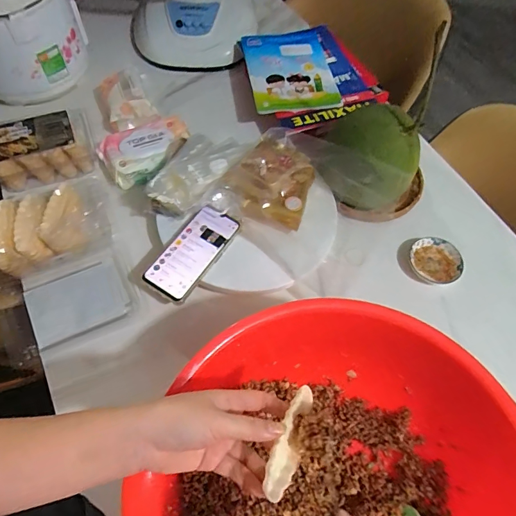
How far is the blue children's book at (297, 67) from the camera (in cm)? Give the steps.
Edge pixels: (241, 38), (341, 105)
True span ≈ 25.6 cm
Apparent span = √((341 − 241)² + (105 − 38)²) = 120 px
Focal length ≈ 410 px
Depth = focal length × true span / apparent span = 410 × 25.6 / 120 = 87.5 cm
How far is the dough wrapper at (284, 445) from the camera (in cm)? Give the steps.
Edge pixels: (308, 385), (270, 502)
True span ≈ 10.9 cm
Apparent span = √((308 − 270)² + (502 − 385)²) = 123 px
Depth = focal length × true span / apparent span = 410 × 10.9 / 123 = 36.3 cm
